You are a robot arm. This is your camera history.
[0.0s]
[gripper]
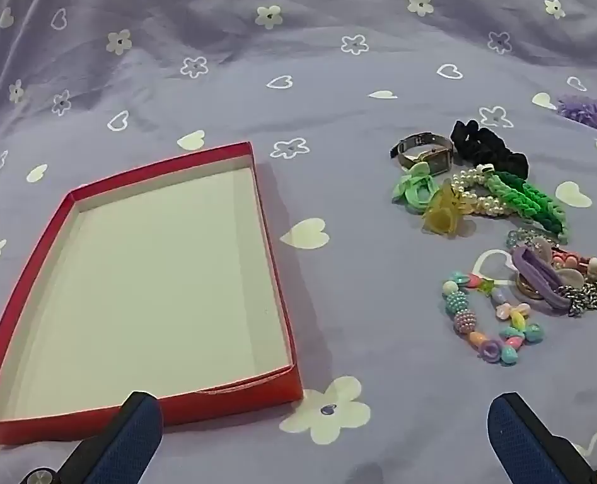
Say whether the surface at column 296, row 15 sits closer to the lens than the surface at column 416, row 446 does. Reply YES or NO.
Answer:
NO
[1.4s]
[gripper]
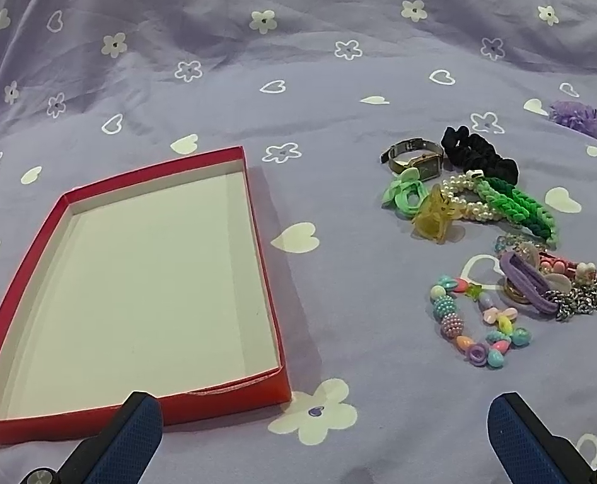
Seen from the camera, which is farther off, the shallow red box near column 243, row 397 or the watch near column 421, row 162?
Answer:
watch
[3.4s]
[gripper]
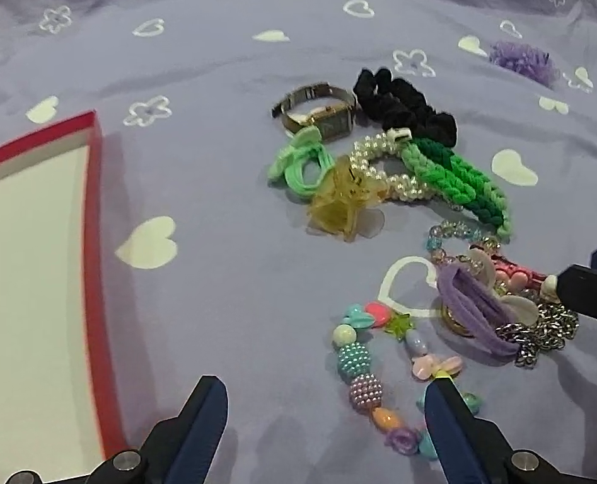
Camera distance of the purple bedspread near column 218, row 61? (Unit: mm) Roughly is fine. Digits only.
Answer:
334
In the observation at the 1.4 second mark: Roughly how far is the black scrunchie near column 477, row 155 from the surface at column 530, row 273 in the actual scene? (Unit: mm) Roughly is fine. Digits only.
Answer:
154
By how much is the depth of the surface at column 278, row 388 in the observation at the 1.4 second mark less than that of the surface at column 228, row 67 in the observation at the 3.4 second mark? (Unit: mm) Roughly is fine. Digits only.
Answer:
153
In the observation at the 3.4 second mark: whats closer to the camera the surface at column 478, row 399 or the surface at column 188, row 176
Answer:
surface at column 478, row 399
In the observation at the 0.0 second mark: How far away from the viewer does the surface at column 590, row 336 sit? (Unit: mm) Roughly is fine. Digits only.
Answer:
174
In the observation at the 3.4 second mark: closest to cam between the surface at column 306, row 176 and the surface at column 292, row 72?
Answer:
surface at column 306, row 176
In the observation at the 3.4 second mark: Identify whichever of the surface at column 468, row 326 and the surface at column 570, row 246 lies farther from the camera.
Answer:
surface at column 570, row 246
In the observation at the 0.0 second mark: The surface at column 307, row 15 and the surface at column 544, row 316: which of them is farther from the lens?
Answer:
surface at column 307, row 15
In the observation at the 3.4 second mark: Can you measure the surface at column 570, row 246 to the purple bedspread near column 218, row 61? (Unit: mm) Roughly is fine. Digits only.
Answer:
326
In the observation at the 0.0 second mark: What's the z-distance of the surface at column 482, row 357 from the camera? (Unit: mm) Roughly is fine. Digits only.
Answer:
181
